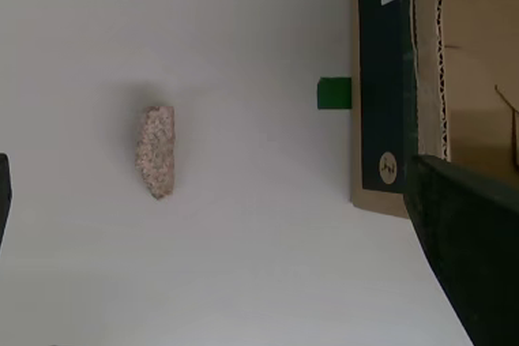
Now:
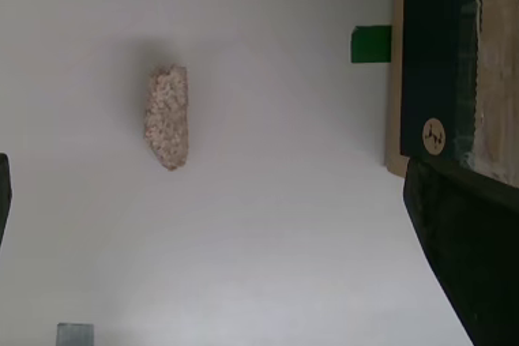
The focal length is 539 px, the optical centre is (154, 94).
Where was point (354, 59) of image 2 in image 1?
[320, 105]
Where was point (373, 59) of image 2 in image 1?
[337, 106]
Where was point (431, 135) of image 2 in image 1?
[385, 167]
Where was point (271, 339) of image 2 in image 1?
out of view
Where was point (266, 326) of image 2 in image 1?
out of view
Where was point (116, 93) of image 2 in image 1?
[111, 130]
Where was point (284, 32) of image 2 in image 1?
[258, 81]
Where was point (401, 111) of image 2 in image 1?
[362, 150]
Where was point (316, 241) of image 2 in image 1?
[291, 271]
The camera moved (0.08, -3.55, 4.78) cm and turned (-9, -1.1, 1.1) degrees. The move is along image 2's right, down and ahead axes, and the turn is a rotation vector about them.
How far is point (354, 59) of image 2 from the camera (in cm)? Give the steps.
Match in image 1: (320, 105)
Lens distortion: small
Without the rotation = (320, 105) rotated by (9, 1.1, -1.1) degrees = (332, 16)
Disparity in y = 16 - 59 = -43 px
Pixels from centre = 16 - 94 = -78 px
Depth = (focal length * move down - pixels from centre * move ahead) / disparity = (539 * (-3.55) - (-78) * 4.78) / (-43) = (-1913.45 - (-372.84)) / (-43) = -1540.61 / (-43) = 35.8 cm
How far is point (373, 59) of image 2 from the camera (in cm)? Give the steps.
Match in image 1: (337, 106)
Lens distortion: small
Without the rotation = (337, 106) rotated by (9, 1.1, -1.1) degrees = (350, 17)
Disparity in y = 17 - 59 = -42 px
Pixels from centre = 17 - 94 = -77 px
Depth = (focal length * move down - pixels from centre * move ahead) / disparity = (539 * (-3.55) - (-77) * 4.78) / (-42) = (-1913.45 - (-368.06)) / (-42) = -1545.39 / (-42) = 36.8 cm
